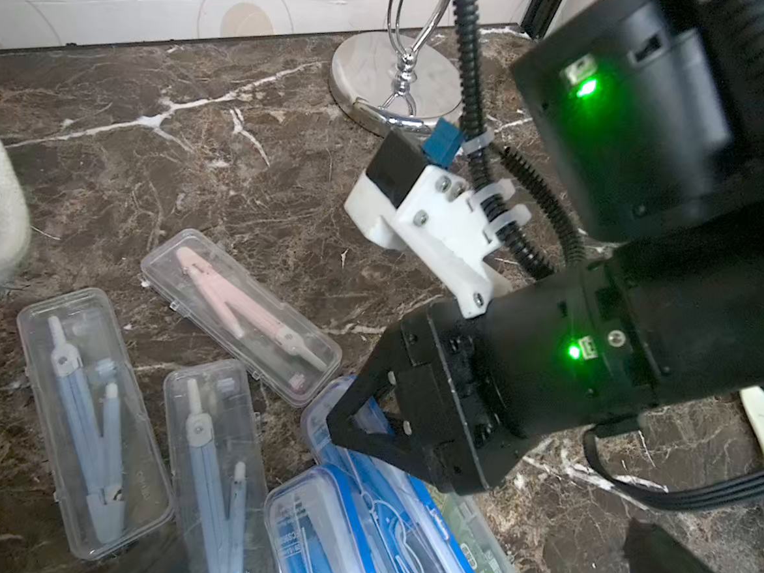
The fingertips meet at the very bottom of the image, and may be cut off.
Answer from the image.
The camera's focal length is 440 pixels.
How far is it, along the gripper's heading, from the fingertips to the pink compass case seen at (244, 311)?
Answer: ~0.191 m
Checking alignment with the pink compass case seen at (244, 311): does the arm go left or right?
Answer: Left
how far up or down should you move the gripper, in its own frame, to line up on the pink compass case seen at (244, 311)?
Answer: Down by 0.046 m
